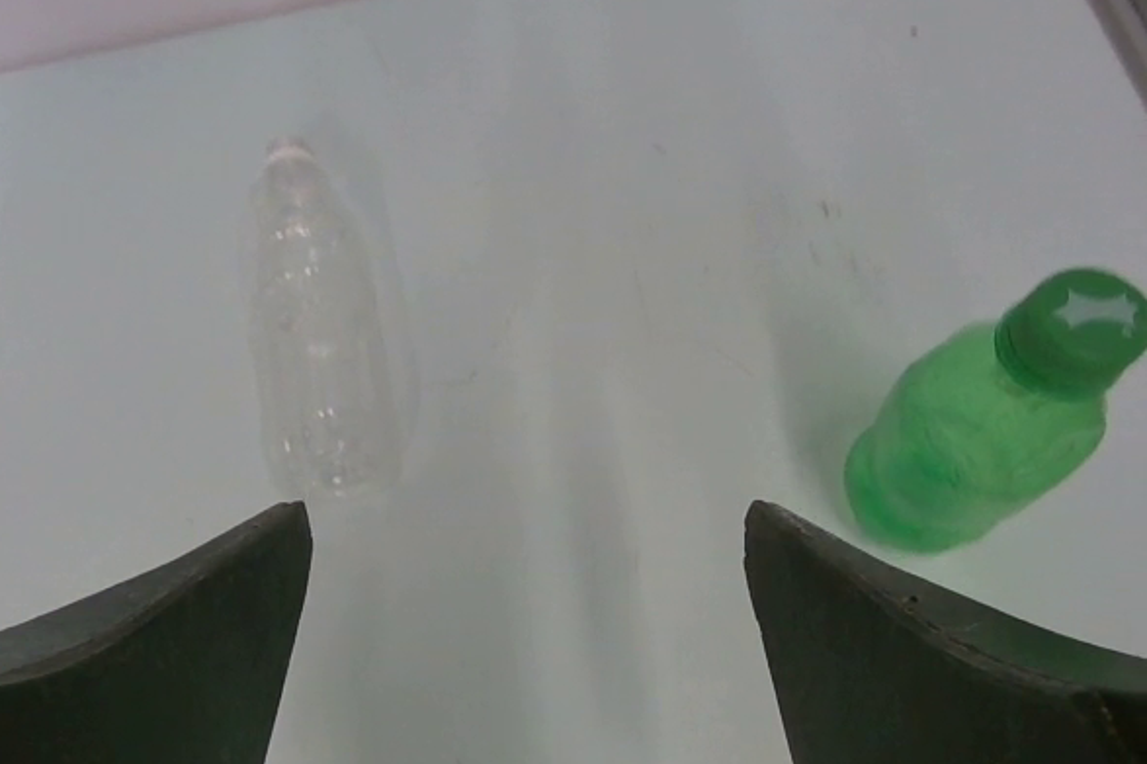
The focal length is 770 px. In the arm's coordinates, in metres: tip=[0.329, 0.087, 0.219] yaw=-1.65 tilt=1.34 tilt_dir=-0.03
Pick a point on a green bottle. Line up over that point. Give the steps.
Green bottle: pixel (993, 417)
Going straight down, the gripper lands at: (616, 672)
Gap right in the image: about 0.127 m
Gap up in the image: about 0.055 m
Image right, in the arm's axes = (cos(yaw), sin(yaw)) = (cos(-1.65), sin(-1.65)) = (-0.079, -0.997)
Image up, in the arm's axes = (-sin(yaw), cos(yaw)) = (0.997, -0.079)
Move = gap right * image right + gap up * image up = 0.127 * (-0.079, -0.997) + 0.055 * (0.997, -0.079) = (0.045, -0.131) m
New position = tip + move = (0.329, 0.087) + (0.045, -0.131) = (0.374, -0.044) m
Distance to move = sqrt(0.045^2 + (-0.131)^2) = 0.139 m
Lined up to begin with (within 0.02 m)? 0.139 >= 0.02, so no
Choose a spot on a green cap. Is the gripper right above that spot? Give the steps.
Green cap: pixel (1075, 333)
Going straight down, the gripper lands at: (616, 672)
Gap right in the image: about 0.135 m
Gap up in the image: about 0.059 m
Image right, in the arm's axes = (cos(yaw), sin(yaw)) = (cos(-1.65), sin(-1.65)) = (-0.079, -0.997)
Image up, in the arm's axes = (-sin(yaw), cos(yaw)) = (0.997, -0.079)
Move = gap right * image right + gap up * image up = 0.135 * (-0.079, -0.997) + 0.059 * (0.997, -0.079) = (0.048, -0.139) m
New position = tip + move = (0.329, 0.087) + (0.048, -0.139) = (0.377, -0.052) m
Distance to move = sqrt(0.048^2 + (-0.139)^2) = 0.147 m
Lined up (within 0.02 m)? 0.147 >= 0.02, so no
